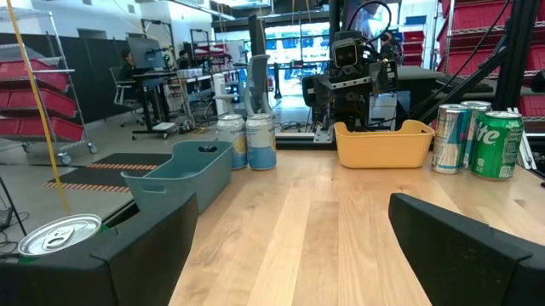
Which of the spot at (37,124) and the spot at (106,123) is the camera farther from? The spot at (106,123) is further away.
is the spot at (219,54) closer than 7 m to the camera
(Y/N) Y
does the spot at (61,102) sit closer to the lens than the spot at (77,65) does
(Y/N) Y
Relative to the camera, is the spot at (163,194) nearer than the spot at (102,40)? (Y/N) Y
